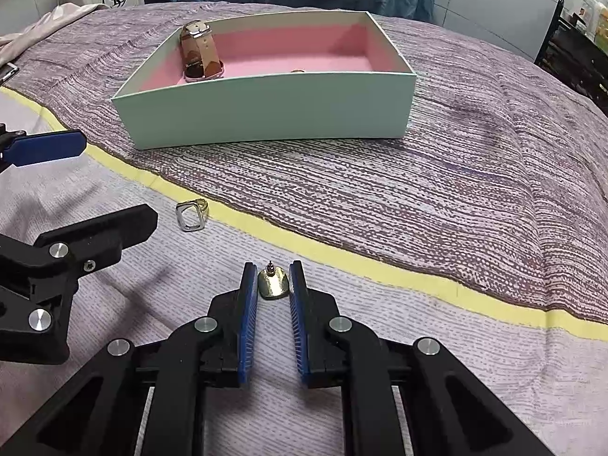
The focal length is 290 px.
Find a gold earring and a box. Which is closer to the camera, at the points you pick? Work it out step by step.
Gold earring: at (273, 284), depth ~ 12.3 cm
Box: at (266, 111), depth ~ 17.3 cm
Depths: 12.3 < 17.3
Answer: gold earring
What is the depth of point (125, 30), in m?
0.394
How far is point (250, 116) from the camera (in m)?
0.176
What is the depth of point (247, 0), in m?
0.893
